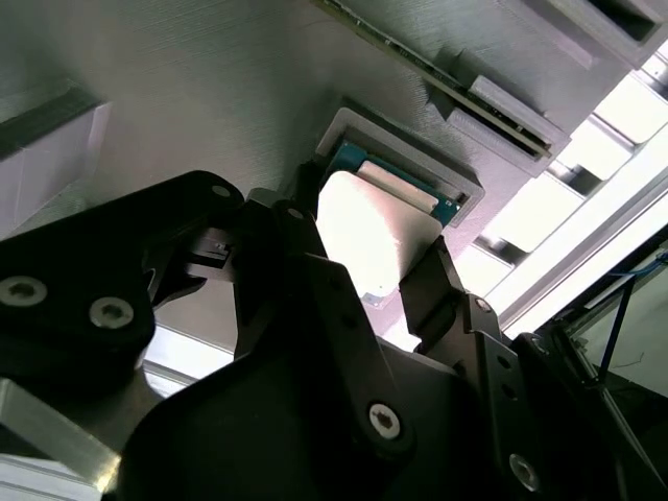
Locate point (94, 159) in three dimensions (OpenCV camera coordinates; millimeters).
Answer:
(-88, -33, 150)

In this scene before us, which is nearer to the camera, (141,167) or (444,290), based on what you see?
(444,290)

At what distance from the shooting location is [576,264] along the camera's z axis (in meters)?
0.178

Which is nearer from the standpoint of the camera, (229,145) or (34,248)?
(34,248)

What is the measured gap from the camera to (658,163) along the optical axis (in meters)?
0.152

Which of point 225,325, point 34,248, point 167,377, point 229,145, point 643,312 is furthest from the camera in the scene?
point 643,312

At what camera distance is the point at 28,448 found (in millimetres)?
61

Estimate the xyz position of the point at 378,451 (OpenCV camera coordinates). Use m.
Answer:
(0.006, 0.029, 0.058)

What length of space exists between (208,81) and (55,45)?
0.048 meters

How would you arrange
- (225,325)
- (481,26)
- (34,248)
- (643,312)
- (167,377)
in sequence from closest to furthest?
(34,248), (481,26), (225,325), (167,377), (643,312)

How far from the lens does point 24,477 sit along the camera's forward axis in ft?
1.003

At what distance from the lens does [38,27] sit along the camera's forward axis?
12.7 centimetres

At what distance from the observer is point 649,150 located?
0.490ft

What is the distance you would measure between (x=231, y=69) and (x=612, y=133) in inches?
5.28

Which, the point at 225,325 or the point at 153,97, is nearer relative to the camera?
the point at 153,97

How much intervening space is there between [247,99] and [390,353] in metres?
0.095

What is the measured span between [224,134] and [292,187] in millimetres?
30

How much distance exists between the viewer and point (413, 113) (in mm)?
137

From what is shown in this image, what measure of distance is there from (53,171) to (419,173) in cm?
11.7

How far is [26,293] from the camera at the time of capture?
0.202ft

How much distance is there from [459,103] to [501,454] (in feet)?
0.289

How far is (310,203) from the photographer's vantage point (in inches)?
5.10

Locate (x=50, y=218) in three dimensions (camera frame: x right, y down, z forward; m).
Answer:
(-0.115, -0.012, 0.167)
